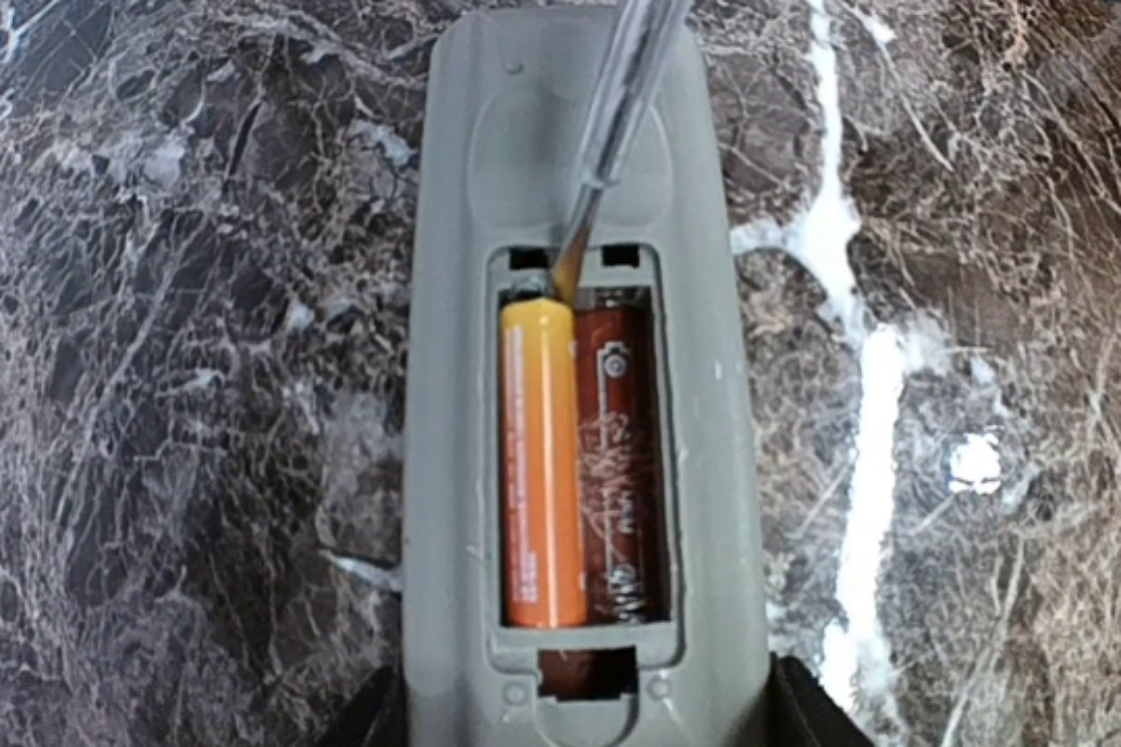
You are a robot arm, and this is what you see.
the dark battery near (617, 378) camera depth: 10 centimeters
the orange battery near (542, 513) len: 4 centimeters
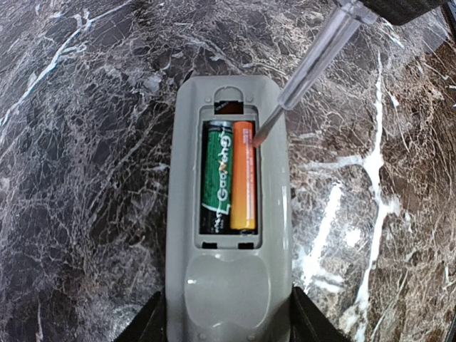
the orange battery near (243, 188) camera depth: 9 centimeters
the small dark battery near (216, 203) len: 4 centimeters
